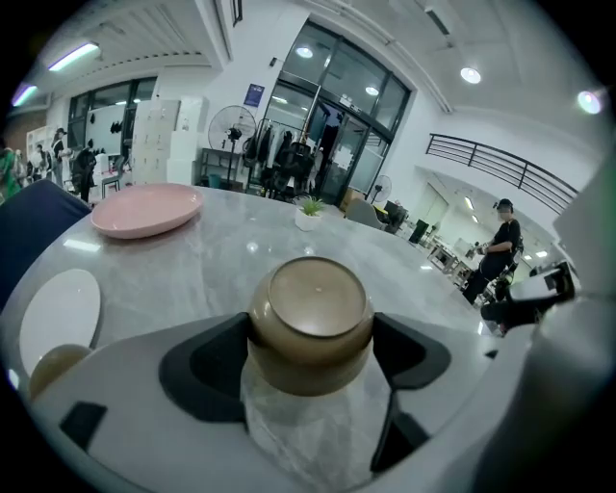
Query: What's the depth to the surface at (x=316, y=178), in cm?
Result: 357.0
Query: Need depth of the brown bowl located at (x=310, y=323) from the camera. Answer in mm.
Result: 91
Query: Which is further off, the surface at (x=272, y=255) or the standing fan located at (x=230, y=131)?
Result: standing fan located at (x=230, y=131)
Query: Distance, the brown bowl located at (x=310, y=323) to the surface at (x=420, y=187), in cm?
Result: 611.5
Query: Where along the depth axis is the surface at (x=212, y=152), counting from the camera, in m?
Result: 2.125
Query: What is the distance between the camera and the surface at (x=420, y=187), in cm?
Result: 427.8
